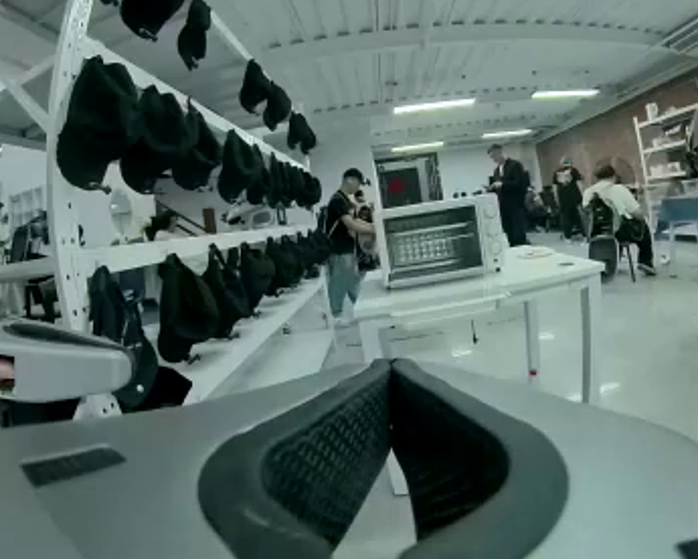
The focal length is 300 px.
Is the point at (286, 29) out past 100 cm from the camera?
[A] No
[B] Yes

B

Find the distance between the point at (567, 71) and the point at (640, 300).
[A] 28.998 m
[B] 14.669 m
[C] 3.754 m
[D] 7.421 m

C

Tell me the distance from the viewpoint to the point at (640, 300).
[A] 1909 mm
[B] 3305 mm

A

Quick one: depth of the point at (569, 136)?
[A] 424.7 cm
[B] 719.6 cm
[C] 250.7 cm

A

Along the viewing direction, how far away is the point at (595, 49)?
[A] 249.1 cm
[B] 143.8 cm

A

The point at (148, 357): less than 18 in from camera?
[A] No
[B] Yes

A

